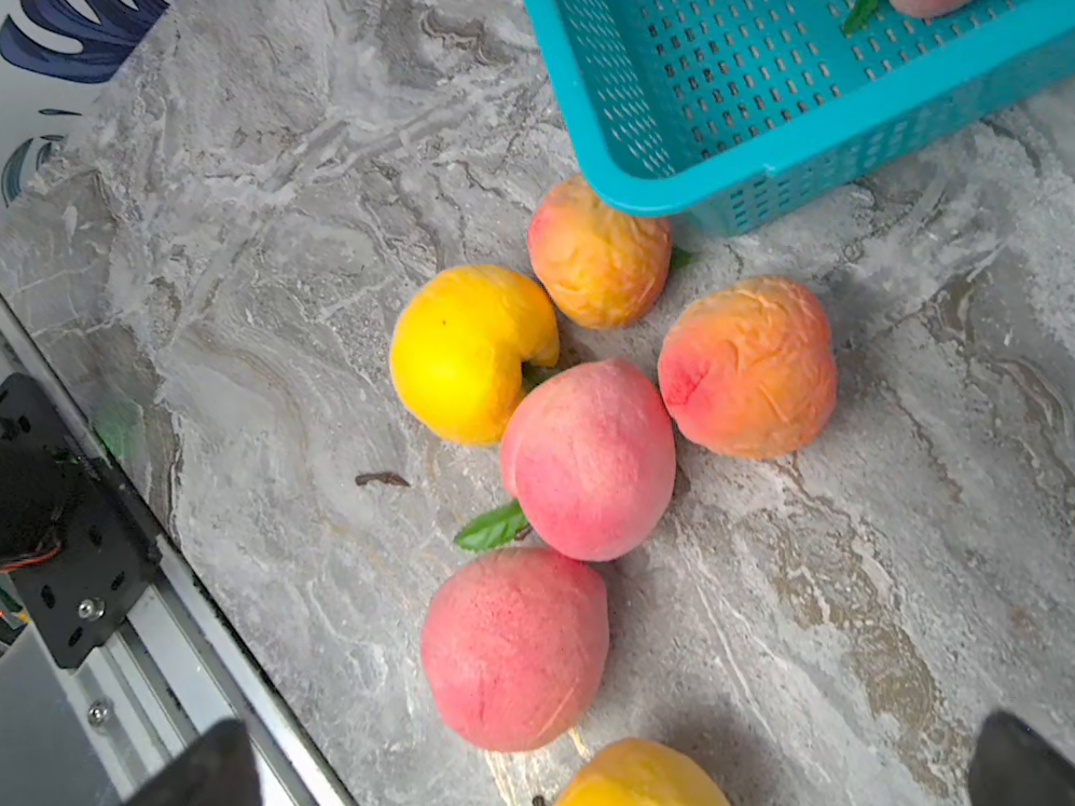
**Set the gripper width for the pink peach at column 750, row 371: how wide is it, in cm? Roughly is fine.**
7 centimeters

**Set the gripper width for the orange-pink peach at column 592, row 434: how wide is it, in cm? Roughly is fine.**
7 centimeters

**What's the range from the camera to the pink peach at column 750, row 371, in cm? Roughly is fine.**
27 centimeters

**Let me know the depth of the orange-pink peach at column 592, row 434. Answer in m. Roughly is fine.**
0.28 meters

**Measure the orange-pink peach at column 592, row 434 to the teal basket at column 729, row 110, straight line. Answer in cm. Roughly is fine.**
20 centimeters

